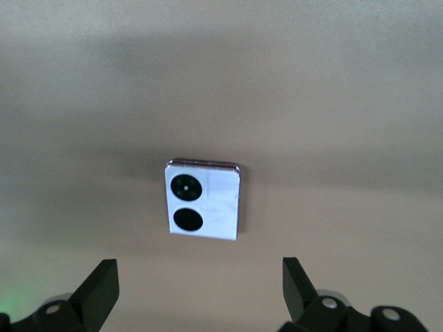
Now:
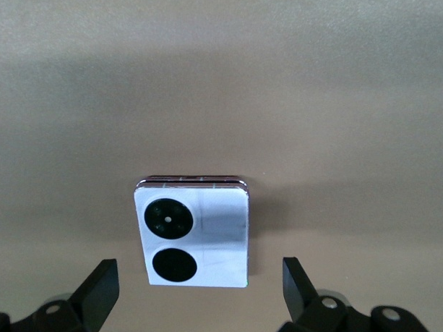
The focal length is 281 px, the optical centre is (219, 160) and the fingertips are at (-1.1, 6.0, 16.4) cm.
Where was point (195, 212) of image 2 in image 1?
[204, 185]
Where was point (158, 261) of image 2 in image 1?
[177, 216]
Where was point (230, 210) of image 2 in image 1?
[227, 185]
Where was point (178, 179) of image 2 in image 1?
[194, 161]
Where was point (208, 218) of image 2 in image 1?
[212, 189]
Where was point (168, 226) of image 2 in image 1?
[185, 192]
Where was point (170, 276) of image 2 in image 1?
[184, 226]
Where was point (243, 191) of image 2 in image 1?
[236, 173]
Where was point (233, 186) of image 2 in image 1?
[230, 169]
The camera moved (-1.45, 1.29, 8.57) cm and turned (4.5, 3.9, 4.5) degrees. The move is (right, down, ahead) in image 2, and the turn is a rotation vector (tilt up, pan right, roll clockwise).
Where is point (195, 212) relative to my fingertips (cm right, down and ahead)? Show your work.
Same point in image 1: (204, 185)
Lens distortion: small
With the camera's turn undone = (204, 185) rotated by (-4.5, -3.9, -4.5) degrees = (187, 210)
Shift in x = 187 - 195 = -8 px, too small to triangulate
Depth by eye ≈ 17.4 cm
Right of the camera = (x - centre x) · depth / focal length = (195 - 219) · 17.4 / 281 = -1.5 cm
Down from the camera = (y - centre y) · depth / focal length = (212 - 160) · 17.4 / 281 = 3.2 cm
From the fingertips = (right, down, depth) - fingertips = (-1.5, 3.2, 17.4) - (-1.1, 6.0, 16.4) = (-0.4, -2.8, 1.0) cm
If I closed now, would that point be between the fingertips? no
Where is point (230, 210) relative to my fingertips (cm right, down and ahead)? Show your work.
Same point in image 1: (227, 185)
Lens distortion: small
With the camera's turn undone = (227, 185) rotated by (-4.5, -3.9, -4.5) degrees = (211, 207)
Shift in x = 211 - 230 = -19 px
Pixels from centre = 211 - 219 = -8 px
Depth = (focal length · move right - pixels from centre · move ahead) / shift = (281 · (-1.45) - (-8) · 8.57) / (-19) = (-407.45 - (-68.56)) / (-19) = -338.89 / (-19) = 17.8 cm
Right of the camera = (x - centre x) · depth / focal length = (230 - 219) · 17.8 / 281 = 0.7 cm
Down from the camera = (y - centre y) · depth / focal length = (210 - 160) · 17.8 / 281 = 3.2 cm
From the fingertips = (right, down, depth) - fingertips = (0.7, 3.2, 17.8) - (-1.1, 6.0, 16.4) = (1.8, -2.8, 1.4) cm
If I closed now, would that point be between the fingertips? no
